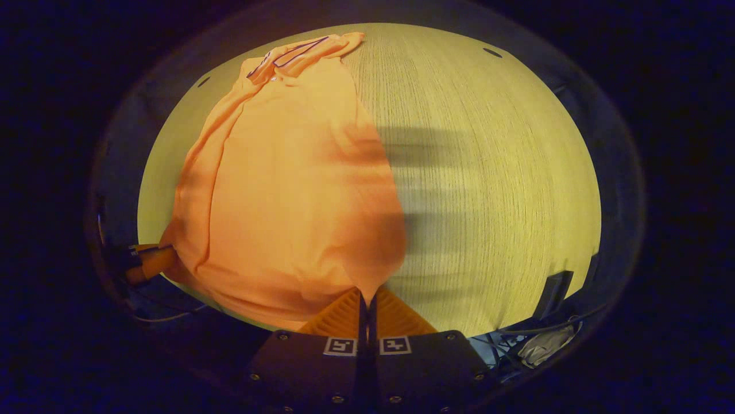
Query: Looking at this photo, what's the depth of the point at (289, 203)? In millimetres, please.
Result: 142
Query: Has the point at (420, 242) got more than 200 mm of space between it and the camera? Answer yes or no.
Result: No.
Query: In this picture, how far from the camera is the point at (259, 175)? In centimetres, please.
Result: 14.6
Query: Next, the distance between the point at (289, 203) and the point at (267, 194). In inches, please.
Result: 1.0
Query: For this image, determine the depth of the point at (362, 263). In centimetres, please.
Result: 13.4
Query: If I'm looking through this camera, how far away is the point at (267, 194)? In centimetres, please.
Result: 14.4
